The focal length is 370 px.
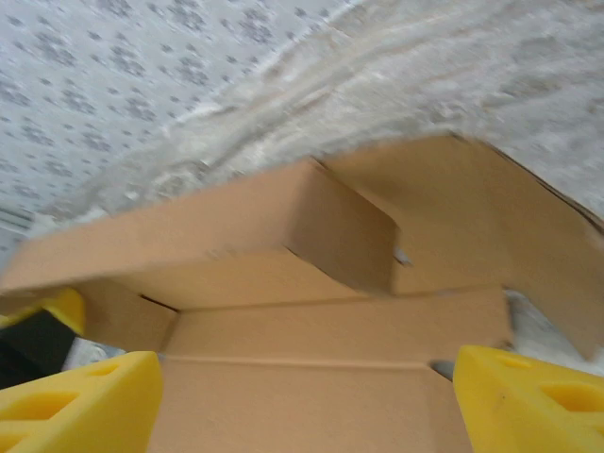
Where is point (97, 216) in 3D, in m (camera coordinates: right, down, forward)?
(-0.334, -0.017, 0.595)

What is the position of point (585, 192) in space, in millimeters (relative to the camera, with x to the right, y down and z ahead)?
(184, -23, 238)

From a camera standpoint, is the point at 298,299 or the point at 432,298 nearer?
the point at 432,298

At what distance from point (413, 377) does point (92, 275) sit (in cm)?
20.1

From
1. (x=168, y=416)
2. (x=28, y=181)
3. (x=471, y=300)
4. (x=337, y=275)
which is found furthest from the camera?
(x=28, y=181)

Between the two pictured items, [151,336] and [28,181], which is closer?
[151,336]

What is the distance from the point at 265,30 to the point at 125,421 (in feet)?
1.663

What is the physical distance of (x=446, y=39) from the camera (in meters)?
0.346

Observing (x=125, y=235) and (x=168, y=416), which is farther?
(x=168, y=416)

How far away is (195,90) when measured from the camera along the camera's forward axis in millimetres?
555

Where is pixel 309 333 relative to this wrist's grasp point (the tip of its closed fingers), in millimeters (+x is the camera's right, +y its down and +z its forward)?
(4, 50, 201)

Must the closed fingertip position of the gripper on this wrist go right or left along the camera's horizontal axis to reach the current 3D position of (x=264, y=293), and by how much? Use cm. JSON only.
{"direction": "left", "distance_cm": 3.3}

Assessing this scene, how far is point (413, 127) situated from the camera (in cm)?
32.9

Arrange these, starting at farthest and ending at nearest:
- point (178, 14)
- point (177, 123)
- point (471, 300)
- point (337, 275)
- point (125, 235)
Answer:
point (177, 123), point (178, 14), point (471, 300), point (125, 235), point (337, 275)

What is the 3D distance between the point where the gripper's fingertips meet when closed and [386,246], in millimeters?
76

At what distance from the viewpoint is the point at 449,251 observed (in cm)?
19.1

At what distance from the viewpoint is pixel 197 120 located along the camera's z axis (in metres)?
0.536

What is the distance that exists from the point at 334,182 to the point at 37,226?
0.787m

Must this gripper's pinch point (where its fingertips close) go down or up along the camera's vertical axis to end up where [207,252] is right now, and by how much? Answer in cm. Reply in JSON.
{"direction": "up", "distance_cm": 2.6}

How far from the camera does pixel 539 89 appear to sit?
280 millimetres

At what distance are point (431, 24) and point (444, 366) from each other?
32.1cm

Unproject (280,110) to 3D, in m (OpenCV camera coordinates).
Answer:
(-0.027, -0.139, 0.441)

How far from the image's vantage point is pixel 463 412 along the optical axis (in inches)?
3.57

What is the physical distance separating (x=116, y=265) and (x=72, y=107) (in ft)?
1.672

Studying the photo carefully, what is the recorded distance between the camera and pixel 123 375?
7.8cm

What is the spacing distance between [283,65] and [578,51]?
1.034 ft

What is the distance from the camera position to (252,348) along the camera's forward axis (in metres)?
0.318
